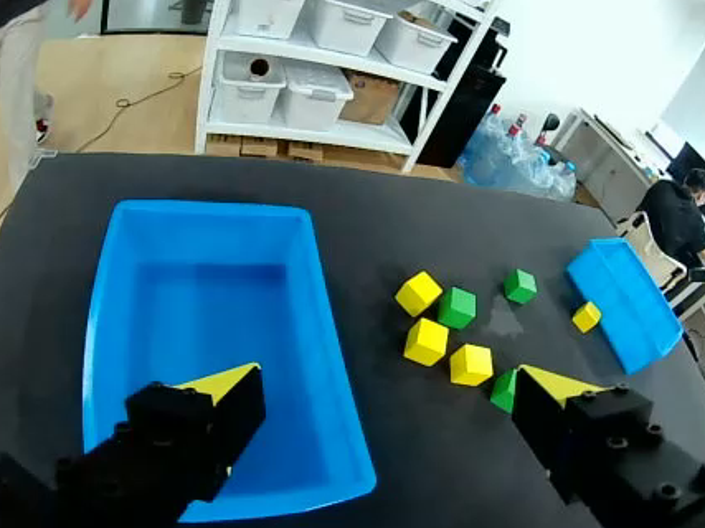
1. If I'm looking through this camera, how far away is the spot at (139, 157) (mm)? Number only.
357
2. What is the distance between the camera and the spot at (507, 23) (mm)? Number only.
1464
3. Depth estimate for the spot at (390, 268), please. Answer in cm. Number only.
38.4
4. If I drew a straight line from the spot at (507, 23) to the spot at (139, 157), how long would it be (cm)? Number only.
198.7
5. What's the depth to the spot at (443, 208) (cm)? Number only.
48.8
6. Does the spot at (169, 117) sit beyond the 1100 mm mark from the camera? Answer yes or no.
Yes.
